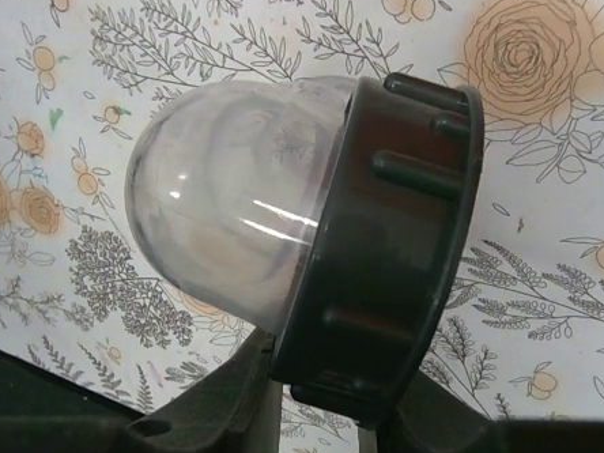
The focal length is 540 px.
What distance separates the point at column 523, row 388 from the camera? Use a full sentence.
The point at column 523, row 388 has a depth from the camera of 8.5 in.
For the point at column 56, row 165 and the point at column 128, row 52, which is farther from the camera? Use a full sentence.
For the point at column 56, row 165 versus the point at column 128, row 52, the deeper object is the point at column 56, row 165.
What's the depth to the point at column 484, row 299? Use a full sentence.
The range from the camera to the point at column 484, row 299 is 8.3 in.
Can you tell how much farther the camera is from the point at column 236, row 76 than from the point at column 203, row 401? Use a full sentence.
Along the optical axis, the point at column 236, row 76 is offset behind the point at column 203, row 401 by 5.4 in.
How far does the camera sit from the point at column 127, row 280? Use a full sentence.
From the viewpoint of this photo, the point at column 127, row 280 is 11.4 in away.
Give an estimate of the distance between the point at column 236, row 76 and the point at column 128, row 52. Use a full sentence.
Taking depth into account, the point at column 236, row 76 and the point at column 128, row 52 are 2.1 in apart.
